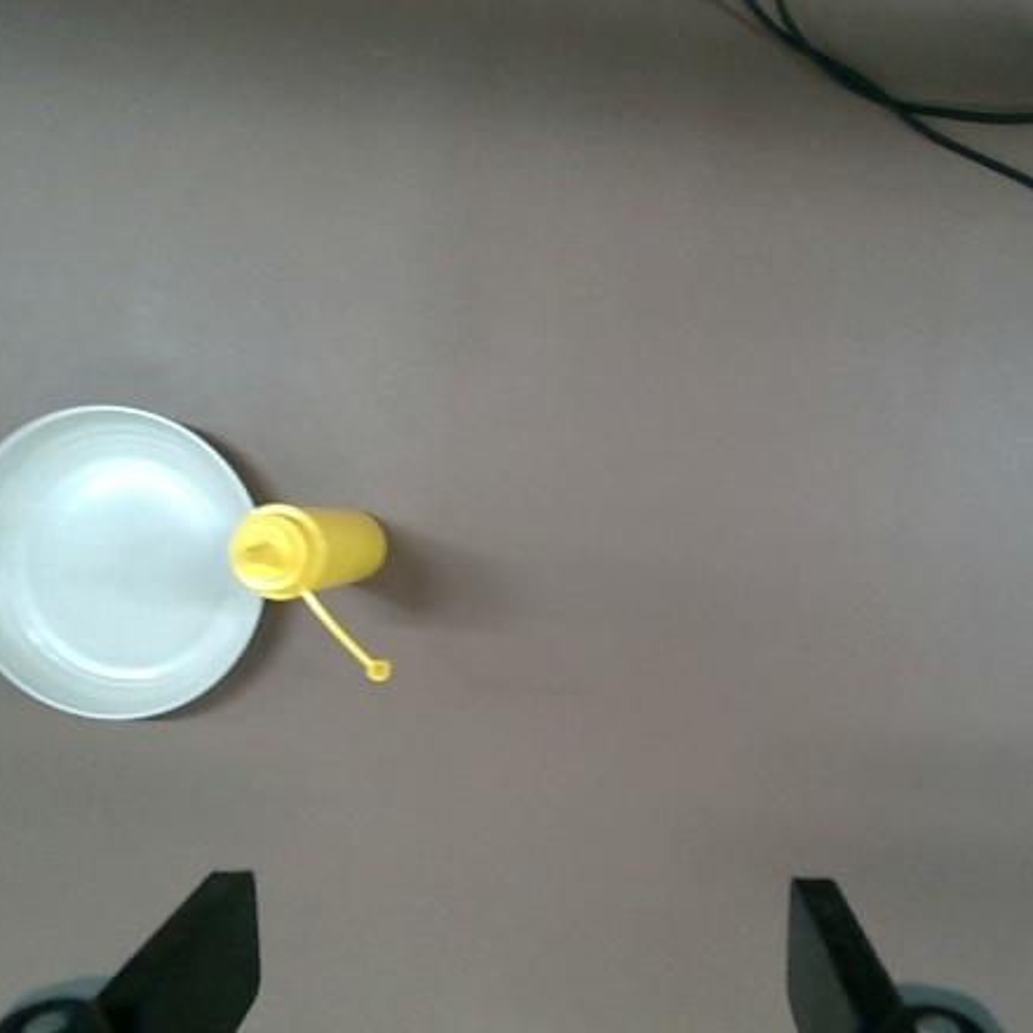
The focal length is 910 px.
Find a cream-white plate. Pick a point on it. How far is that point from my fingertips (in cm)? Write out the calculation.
Where the fingertips would meet: pixel (530, 898), depth ≈ 16.4 cm
Cream-white plate: pixel (102, 597), depth ≈ 58.7 cm
Forward = object depth - fingertip depth = 58.7 - 16.4 = 42.3 cm
Right of the fingertips ≈ -30.6 cm
Down from the fingertips ≈ -4.0 cm
Straight-line distance = √(forward² + right² + down²) = √(42.3² + (-30.6)² + (-4.0)²) = 52.4 cm
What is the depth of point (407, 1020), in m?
0.610
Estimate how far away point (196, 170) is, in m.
0.575
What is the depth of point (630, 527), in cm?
58.5
